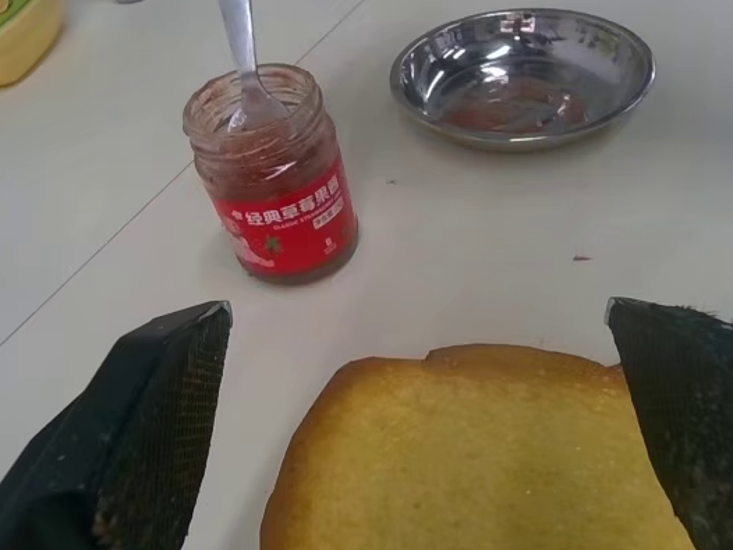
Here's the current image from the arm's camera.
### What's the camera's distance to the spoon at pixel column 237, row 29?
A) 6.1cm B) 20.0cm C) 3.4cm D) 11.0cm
B

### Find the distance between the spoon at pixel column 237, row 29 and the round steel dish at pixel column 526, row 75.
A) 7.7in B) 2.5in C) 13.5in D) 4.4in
A

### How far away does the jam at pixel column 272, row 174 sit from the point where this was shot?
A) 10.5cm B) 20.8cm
B

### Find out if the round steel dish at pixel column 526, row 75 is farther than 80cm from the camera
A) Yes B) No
B

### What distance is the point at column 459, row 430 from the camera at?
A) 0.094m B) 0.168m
B

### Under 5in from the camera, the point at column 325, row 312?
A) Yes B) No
B

